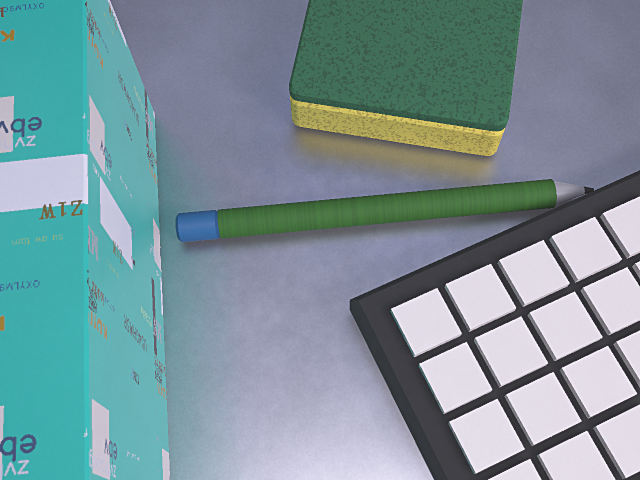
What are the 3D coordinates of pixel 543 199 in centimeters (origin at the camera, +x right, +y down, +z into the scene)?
(7.5, -1.4, 27.4)

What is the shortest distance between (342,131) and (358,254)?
0.046m

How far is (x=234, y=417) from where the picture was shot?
0.257 m

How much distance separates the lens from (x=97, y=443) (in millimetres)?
173

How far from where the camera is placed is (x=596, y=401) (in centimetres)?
24.0

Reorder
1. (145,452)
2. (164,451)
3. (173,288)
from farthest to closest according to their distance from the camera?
(173,288)
(164,451)
(145,452)

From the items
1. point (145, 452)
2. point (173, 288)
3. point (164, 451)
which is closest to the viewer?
point (145, 452)

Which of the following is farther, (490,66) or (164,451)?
(490,66)

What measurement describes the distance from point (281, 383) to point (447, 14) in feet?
0.455

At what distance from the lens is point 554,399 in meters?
0.240

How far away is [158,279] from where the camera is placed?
268 millimetres

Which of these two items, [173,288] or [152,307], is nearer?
[152,307]

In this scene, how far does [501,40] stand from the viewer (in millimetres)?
279

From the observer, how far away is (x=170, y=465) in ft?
0.826

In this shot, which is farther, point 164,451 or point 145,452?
point 164,451

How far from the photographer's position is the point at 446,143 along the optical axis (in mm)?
285

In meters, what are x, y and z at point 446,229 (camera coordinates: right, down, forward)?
(0.043, -0.004, 0.280)

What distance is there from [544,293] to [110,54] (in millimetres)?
148

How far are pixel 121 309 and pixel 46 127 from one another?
4.9 cm

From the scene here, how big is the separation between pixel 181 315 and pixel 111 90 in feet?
0.263

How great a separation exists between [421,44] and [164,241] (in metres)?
0.111

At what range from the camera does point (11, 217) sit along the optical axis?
0.607 ft

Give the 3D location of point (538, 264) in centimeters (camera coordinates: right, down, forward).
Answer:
(6.9, 0.8, 25.6)
